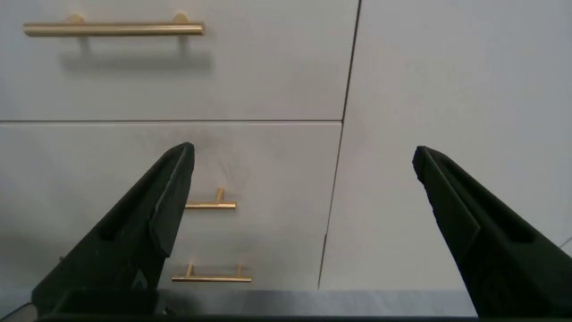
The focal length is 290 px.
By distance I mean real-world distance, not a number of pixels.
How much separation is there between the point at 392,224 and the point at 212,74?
1.147 ft

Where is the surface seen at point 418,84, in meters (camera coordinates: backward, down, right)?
(-0.291, -0.074, 0.135)

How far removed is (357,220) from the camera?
0.451 m

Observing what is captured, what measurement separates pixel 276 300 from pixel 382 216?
0.390 metres

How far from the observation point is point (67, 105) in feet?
1.022

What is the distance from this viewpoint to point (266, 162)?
36.5 centimetres

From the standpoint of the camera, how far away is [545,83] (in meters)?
0.290

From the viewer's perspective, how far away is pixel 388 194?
40.8cm

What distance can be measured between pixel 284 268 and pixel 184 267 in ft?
0.634

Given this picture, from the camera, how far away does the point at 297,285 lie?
61.0cm

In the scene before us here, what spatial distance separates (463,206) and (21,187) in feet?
1.752

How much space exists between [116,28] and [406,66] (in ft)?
0.843

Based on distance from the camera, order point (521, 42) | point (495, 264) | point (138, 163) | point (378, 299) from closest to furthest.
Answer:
point (495, 264)
point (521, 42)
point (138, 163)
point (378, 299)

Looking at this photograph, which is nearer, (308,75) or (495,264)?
(495,264)

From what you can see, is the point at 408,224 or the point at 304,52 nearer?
the point at 304,52

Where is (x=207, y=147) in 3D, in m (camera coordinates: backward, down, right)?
(-0.348, -0.014, -0.091)

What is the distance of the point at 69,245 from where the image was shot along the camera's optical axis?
51.9cm

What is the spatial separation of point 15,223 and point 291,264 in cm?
47.1

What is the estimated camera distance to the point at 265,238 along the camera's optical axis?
1.587 ft

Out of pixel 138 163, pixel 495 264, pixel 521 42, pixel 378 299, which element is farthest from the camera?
pixel 378 299

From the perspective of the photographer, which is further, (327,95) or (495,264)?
(327,95)

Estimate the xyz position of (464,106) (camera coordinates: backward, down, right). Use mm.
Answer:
(-309, -55, 193)

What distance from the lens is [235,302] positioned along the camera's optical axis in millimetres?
693
